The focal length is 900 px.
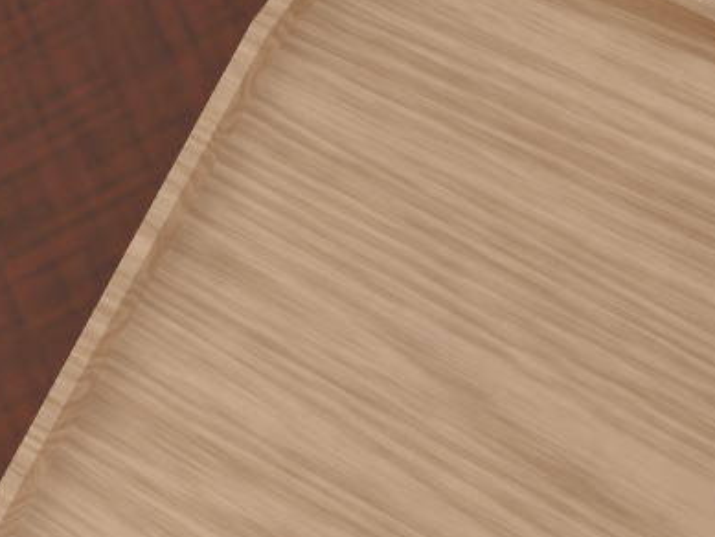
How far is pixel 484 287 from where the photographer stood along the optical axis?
0.193 metres

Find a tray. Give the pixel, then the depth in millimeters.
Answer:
[506,387], 190 millimeters

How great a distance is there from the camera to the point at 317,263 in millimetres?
202

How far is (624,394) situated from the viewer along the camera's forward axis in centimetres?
18.4

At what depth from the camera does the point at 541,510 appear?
0.606 feet

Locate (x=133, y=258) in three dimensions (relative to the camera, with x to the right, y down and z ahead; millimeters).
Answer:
(-50, -2, 202)

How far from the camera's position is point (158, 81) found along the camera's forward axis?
219 millimetres

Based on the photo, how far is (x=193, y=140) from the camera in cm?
20.3

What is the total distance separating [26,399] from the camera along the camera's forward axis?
21.6 centimetres

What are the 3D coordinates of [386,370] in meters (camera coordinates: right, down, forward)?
(0.006, 0.022, 0.195)

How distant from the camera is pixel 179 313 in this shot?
0.207 meters
